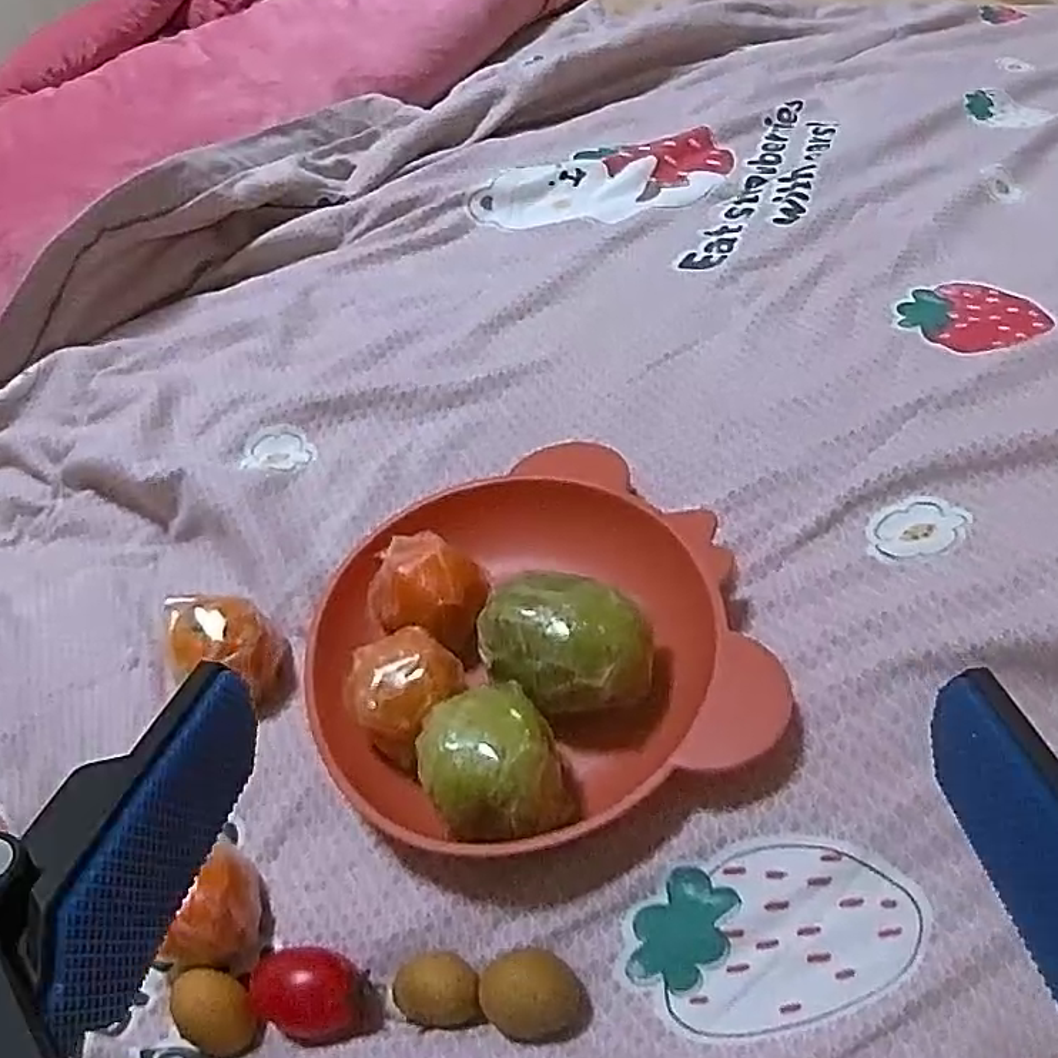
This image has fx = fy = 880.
Q1. Width of the bowl at (566, 506) please. I need it in cm. Digits only.
A1. 14.4

Q2. What distance separates the bowl at (566, 506) from the red fruit at (304, 988), in cm? Digits only.
A2. 18.9

Q3. depth of the red fruit at (304, 988)
I need it in cm. Digits only.
A3. 19.4

